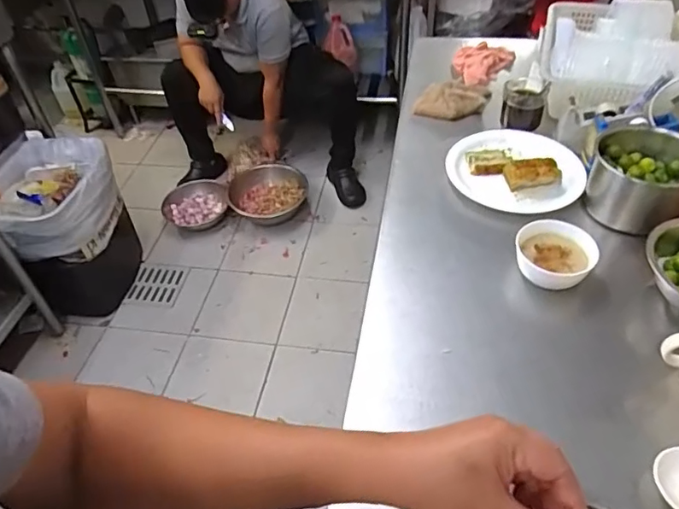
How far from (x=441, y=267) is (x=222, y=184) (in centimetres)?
178.7

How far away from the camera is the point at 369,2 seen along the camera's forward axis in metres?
2.303

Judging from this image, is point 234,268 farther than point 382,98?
No

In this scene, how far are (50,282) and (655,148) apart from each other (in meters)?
1.979

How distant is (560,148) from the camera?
3.119ft

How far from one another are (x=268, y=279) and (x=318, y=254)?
22.3 cm

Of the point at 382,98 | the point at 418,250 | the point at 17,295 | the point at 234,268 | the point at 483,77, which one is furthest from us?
the point at 382,98

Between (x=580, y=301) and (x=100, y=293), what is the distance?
1787 millimetres

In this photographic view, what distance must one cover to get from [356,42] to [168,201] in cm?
115.4

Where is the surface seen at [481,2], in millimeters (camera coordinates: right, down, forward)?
(601, -1068, 2210)

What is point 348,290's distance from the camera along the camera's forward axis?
1907 mm

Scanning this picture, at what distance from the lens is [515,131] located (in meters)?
0.995

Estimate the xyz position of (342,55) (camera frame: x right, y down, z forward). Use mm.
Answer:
(15, -910, 2397)

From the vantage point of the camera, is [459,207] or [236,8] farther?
[236,8]

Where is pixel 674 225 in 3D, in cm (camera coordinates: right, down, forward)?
(46.2, -4.1, 72.0)

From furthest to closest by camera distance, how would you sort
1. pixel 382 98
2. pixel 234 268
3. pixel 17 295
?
pixel 382 98, pixel 234 268, pixel 17 295

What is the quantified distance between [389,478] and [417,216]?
54.7cm

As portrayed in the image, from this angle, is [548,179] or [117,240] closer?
[548,179]

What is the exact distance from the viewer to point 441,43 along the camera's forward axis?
56.14 inches

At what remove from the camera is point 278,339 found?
1.803 meters

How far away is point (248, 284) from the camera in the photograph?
6.592ft

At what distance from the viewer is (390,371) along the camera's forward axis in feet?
2.140

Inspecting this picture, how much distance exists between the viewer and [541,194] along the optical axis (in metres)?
0.894
